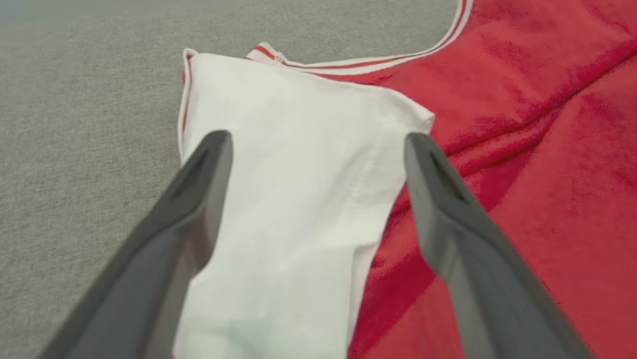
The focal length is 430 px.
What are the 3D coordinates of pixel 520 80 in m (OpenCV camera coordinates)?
(0.093, -0.046, 0.194)

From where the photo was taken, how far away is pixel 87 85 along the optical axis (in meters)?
0.249

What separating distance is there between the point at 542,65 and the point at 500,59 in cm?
1.9

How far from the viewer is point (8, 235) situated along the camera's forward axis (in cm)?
18.3

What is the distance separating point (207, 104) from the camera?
7.12 inches

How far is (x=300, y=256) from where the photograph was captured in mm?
150

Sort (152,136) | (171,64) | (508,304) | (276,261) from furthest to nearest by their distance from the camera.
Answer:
(171,64) → (152,136) → (276,261) → (508,304)

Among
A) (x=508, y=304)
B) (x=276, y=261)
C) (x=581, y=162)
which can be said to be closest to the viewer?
(x=508, y=304)

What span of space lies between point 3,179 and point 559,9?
0.286 m

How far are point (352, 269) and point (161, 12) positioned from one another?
277 millimetres

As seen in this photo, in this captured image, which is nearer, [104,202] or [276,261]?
[276,261]

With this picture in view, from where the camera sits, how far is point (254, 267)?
0.477 ft

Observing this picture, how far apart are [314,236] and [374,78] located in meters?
0.106

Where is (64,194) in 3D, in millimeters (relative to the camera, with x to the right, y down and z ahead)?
(-118, 7, 196)

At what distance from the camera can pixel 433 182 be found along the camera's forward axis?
9.1 centimetres

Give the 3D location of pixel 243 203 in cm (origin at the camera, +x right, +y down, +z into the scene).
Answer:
(-2.7, 0.9, 15.9)

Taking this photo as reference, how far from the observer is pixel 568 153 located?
177 mm

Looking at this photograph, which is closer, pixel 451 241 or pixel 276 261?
pixel 451 241

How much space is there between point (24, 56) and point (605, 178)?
346 millimetres

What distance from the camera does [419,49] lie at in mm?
270

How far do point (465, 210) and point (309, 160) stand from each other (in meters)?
0.091

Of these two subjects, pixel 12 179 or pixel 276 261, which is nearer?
pixel 276 261

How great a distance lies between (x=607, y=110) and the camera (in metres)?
0.179
